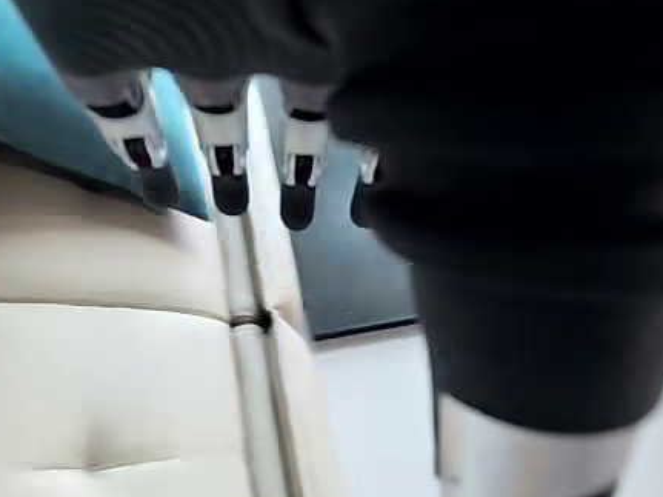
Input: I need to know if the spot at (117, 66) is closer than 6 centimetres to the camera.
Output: no
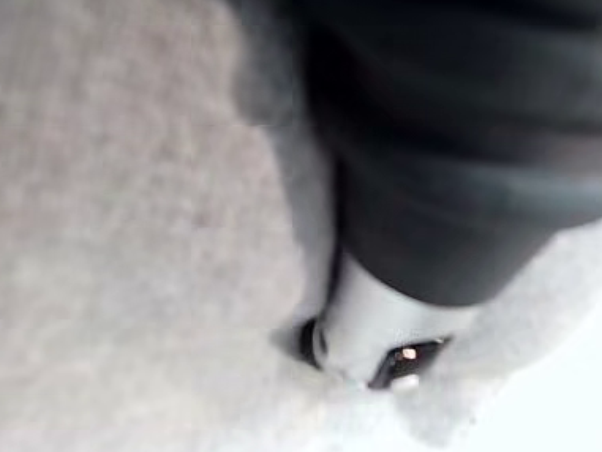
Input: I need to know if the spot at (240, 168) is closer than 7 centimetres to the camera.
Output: no
